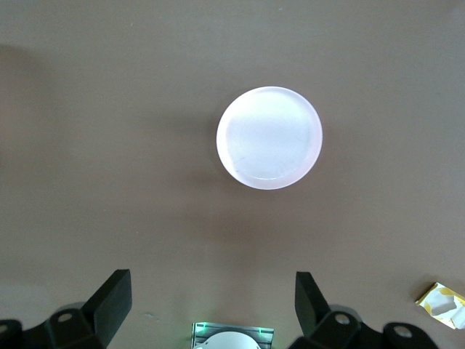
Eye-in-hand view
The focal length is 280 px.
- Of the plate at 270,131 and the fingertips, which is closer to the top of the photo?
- the plate at 270,131
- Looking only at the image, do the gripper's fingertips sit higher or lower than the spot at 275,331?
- higher
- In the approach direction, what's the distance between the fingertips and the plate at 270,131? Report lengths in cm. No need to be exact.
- approximately 35 cm
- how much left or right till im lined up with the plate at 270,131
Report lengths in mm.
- right by 78 mm
